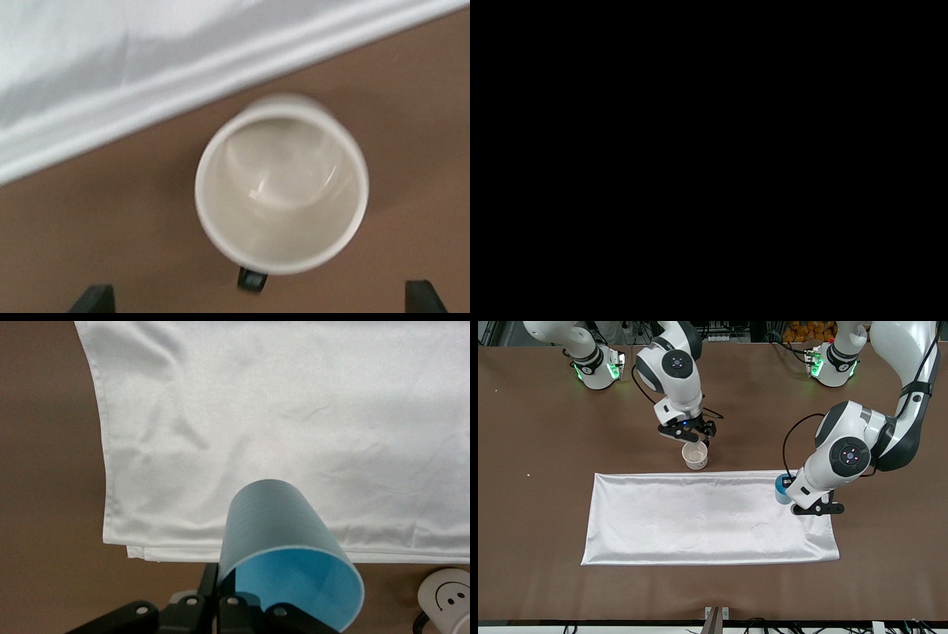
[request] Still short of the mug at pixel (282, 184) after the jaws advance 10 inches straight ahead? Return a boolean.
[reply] False
